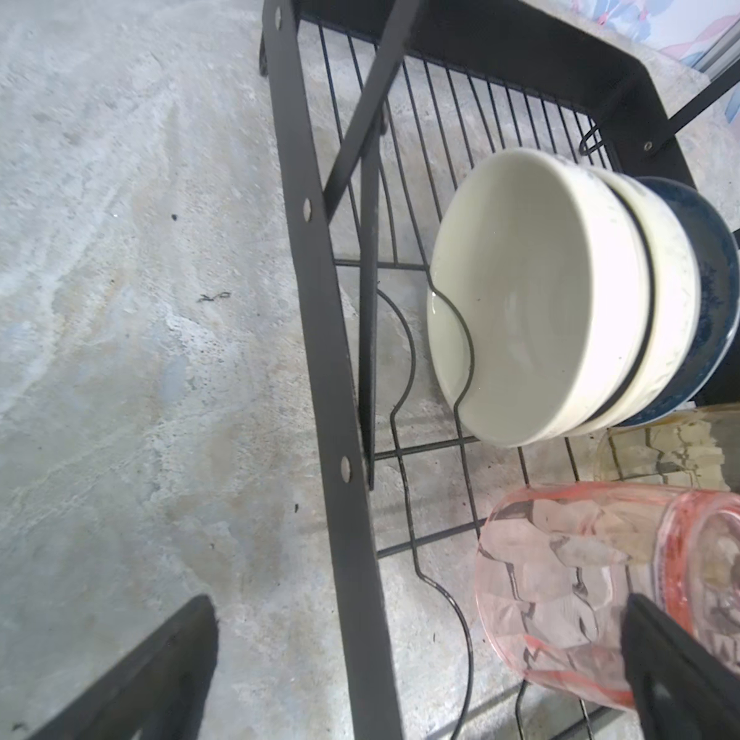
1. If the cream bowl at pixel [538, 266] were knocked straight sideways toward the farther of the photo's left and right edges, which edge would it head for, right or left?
left
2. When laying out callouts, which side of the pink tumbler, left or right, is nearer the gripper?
left
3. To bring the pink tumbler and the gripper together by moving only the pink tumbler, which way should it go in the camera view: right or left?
left
